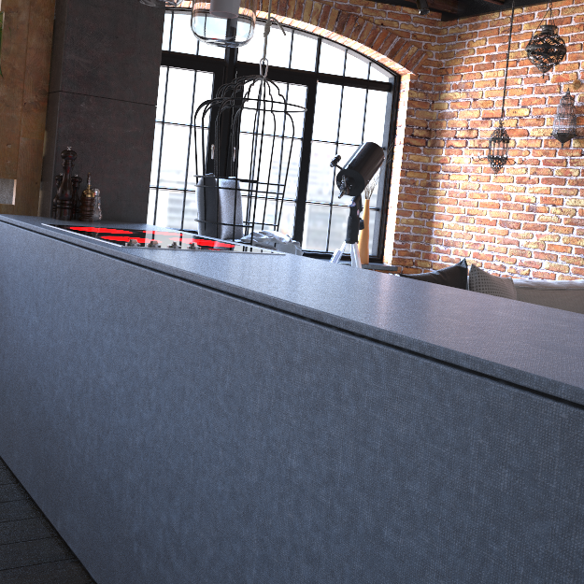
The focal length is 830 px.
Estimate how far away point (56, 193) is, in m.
3.216
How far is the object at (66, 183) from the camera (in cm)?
317.9
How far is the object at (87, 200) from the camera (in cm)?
324.3
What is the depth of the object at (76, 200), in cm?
328.7
